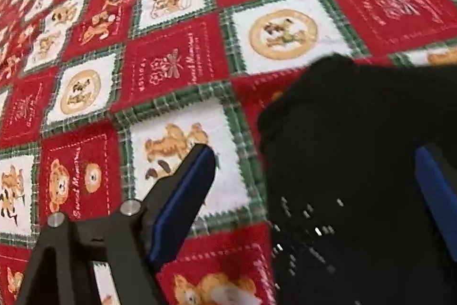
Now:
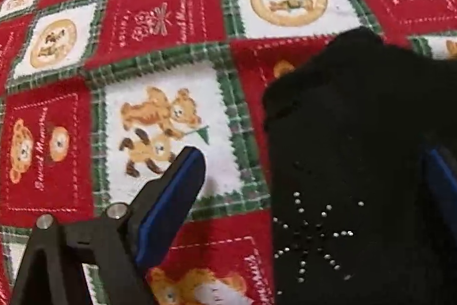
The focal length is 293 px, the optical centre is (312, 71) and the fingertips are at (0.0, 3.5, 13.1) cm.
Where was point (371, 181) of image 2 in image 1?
[355, 187]
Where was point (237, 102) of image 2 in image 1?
[242, 130]
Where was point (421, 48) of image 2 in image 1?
[402, 64]
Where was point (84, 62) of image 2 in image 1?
[109, 107]
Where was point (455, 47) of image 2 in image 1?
[437, 59]
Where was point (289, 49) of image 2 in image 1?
[283, 81]
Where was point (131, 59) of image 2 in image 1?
[149, 101]
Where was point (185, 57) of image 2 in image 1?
[195, 96]
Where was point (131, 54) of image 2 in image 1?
[149, 96]
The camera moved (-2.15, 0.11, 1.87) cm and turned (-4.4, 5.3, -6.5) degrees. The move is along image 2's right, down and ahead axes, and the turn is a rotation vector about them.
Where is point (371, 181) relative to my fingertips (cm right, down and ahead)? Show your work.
In image 1: (355, 187)
Lens distortion: small
With the camera's turn undone = (355, 187) rotated by (4.4, -5.3, 6.5) degrees = (315, 163)
Parallax in x = 315 - 371 = -56 px
Pixels from centre = 315 - 312 = 3 px
Depth = (focal length * move right - pixels from centre * move ahead) / parallax = (293 * (-2.15) - 3 * 1.87) / (-56) = (-629.95 - 5.61) / (-56) = -635.56 / (-56) = 11.3 cm
Right of the camera ~ 2.4 cm
Down from the camera ~ 4.6 cm
From the fingertips = (right, down, depth) - fingertips = (2.4, 4.6, 11.3) - (0.0, 3.5, 13.1) = (2.4, 1.1, -1.8) cm
Between the fingers? maybe
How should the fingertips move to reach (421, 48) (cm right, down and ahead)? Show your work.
In image 1: (402, 64)
Lens distortion: too large to triangulate
Estimated depth ~ 15.4 cm
Right of the camera ~ 6.0 cm
Down from the camera ~ -1.2 cm
From the fingertips = (right, down, depth) - fingertips = (6.0, -1.2, 15.4) - (0.0, 3.5, 13.1) = (6.0, -4.7, 2.3) cm
Between the fingers? no
